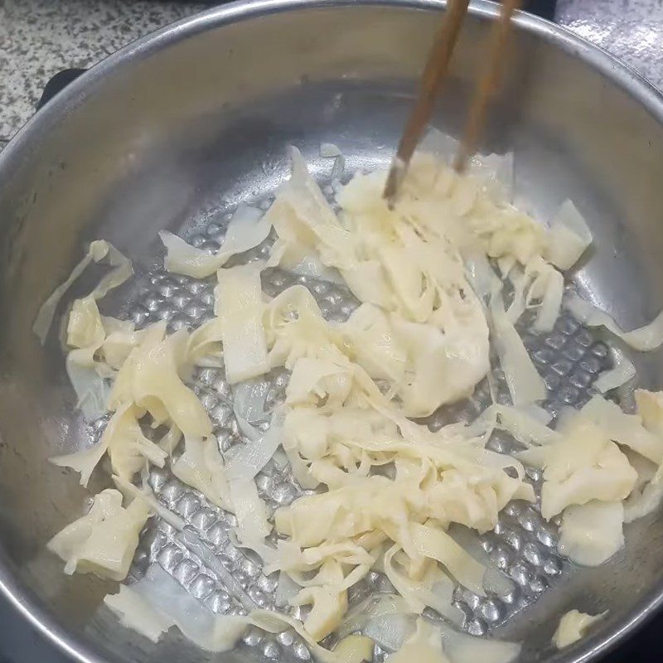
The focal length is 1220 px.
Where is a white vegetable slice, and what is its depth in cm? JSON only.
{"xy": [181, 612], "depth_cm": 49.0}
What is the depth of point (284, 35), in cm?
56.0
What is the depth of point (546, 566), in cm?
49.7
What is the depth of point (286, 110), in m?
0.593
